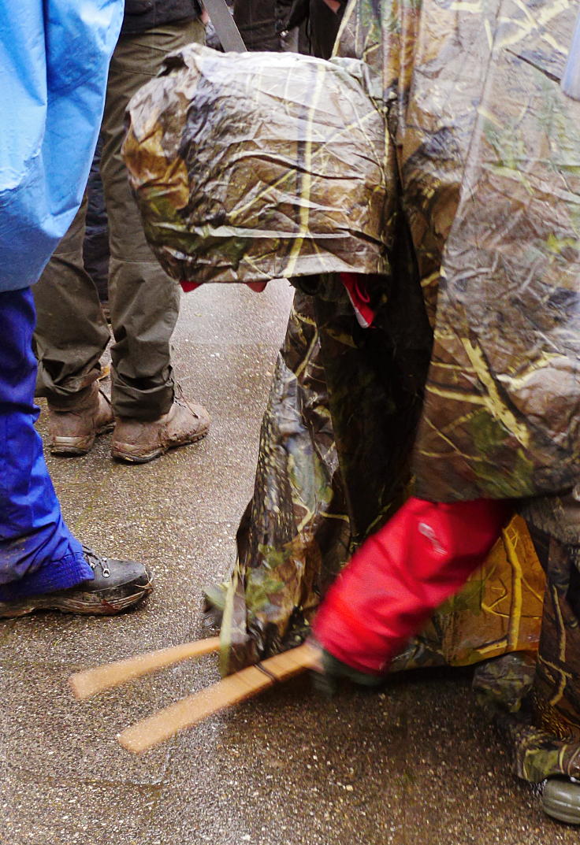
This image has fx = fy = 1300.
### The olive green cargo pants at pixel (128, 267) and the wooden paddle at pixel (217, 698): which is further from the camera?
The olive green cargo pants

### Is it the case that the spot at (540, 32) lies farther from the camera than the hiking boot at pixel (159, 432)? Yes or no?
No

### How far is the spot at (62, 50) from me, looking through this camera in feet?
6.8 ft

### Relative to the camera, is the boot sole at pixel (154, 452) farther off than the spot at (208, 661)? Yes or no?
Yes

### what is distance of the spot at (303, 172) to the camera
Answer in feet.
6.1 ft

### what's the real distance the hiking boot at pixel (159, 432) to the olive green cargo pants at pixel (128, 267)
Answer in feet.
1.3 ft

